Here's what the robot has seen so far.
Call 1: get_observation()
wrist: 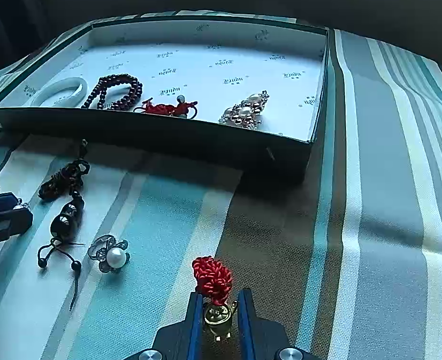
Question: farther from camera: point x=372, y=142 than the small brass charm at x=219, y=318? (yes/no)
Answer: Yes

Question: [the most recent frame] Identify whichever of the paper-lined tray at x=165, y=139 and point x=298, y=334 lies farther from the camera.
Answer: The paper-lined tray at x=165, y=139

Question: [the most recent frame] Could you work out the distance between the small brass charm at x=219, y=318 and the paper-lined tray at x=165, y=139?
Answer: Roughly 12.4 cm

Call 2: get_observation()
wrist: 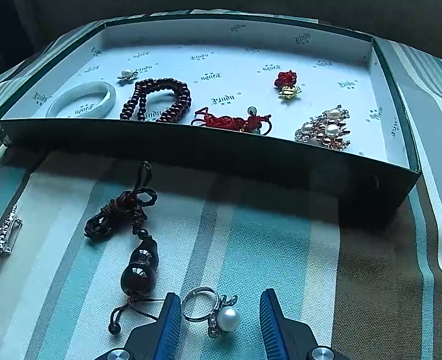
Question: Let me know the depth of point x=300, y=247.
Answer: Roughly 14.3 cm

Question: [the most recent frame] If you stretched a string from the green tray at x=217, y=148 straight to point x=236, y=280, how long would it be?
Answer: Roughly 7.2 cm

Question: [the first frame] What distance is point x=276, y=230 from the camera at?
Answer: Roughly 15.8 cm

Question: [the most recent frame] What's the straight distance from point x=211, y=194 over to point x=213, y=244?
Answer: Roughly 3.2 cm

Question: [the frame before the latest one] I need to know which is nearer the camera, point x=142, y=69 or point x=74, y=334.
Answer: Point x=74, y=334

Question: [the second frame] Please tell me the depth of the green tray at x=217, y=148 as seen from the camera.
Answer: Roughly 16.1 cm

